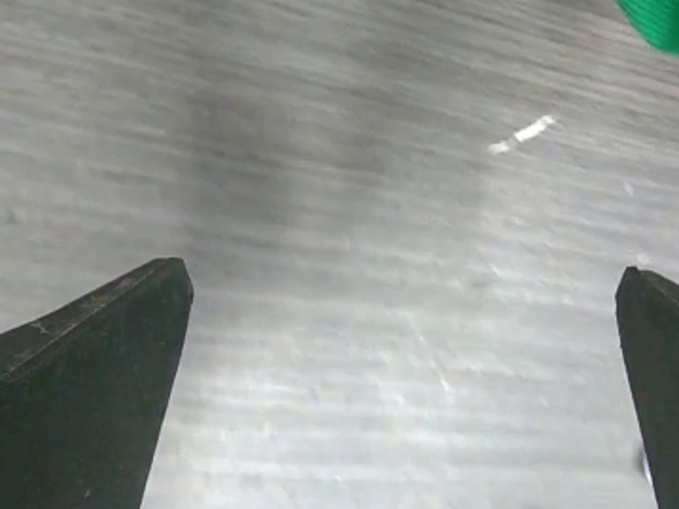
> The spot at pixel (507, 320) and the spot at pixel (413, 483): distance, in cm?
5.8 centimeters
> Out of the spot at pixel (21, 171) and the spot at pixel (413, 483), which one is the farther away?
The spot at pixel (413, 483)
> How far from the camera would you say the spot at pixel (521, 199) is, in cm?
22.3 centimeters
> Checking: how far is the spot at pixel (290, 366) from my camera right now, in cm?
21.9 centimeters
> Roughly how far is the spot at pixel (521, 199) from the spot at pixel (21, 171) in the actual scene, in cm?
13.9 centimeters
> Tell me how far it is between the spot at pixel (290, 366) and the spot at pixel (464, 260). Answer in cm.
6.0 centimeters
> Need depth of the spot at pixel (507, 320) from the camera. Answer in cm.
23.1 centimeters
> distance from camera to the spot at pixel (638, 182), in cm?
23.1 centimeters
